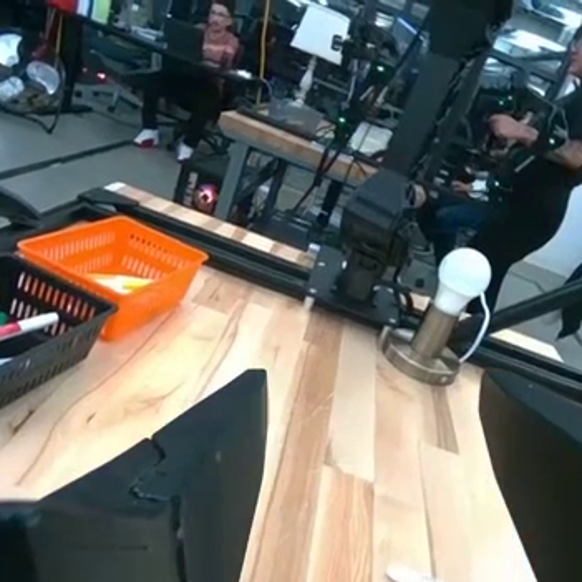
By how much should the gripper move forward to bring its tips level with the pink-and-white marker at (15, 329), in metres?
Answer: Looks like 0.281 metres.
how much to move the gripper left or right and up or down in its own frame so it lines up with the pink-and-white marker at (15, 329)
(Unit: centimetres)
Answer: Go 25.3 centimetres to the left and 10.3 centimetres down.
